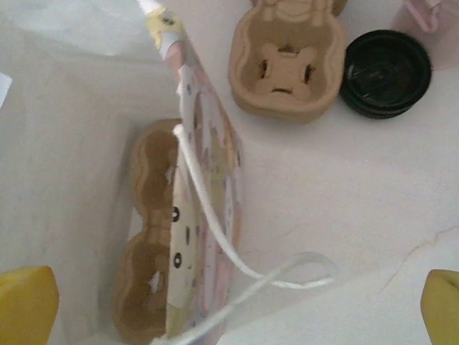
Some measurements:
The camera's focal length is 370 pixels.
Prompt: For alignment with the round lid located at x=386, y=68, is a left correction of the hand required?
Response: No.

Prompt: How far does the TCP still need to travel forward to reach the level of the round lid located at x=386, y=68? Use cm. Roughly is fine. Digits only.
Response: 32

